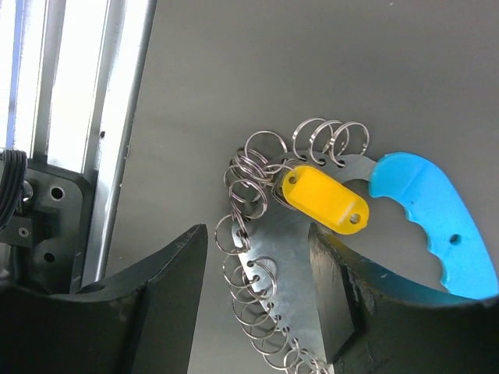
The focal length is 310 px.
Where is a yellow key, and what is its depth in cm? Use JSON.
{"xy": [309, 190], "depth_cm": 15.2}
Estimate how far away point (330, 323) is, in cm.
9.8
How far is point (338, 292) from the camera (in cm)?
8.7
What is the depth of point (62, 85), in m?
0.16
